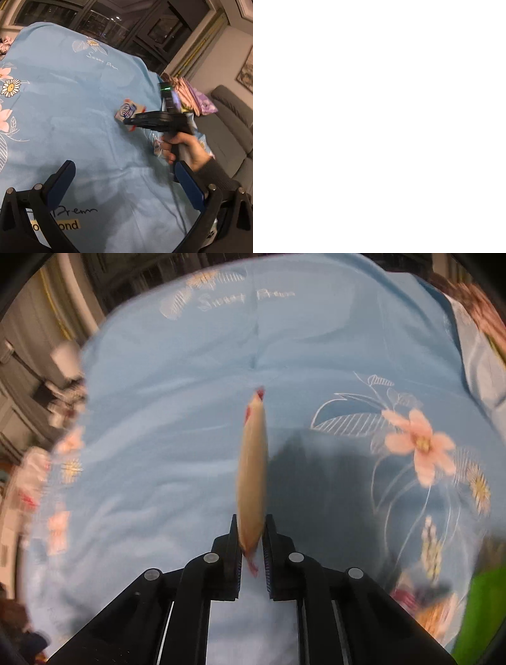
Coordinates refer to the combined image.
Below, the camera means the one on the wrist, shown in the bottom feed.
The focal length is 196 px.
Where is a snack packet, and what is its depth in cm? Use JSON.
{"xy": [252, 469], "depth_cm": 9.9}
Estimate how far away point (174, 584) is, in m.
0.066
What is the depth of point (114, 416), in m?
0.294
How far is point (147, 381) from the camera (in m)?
0.342
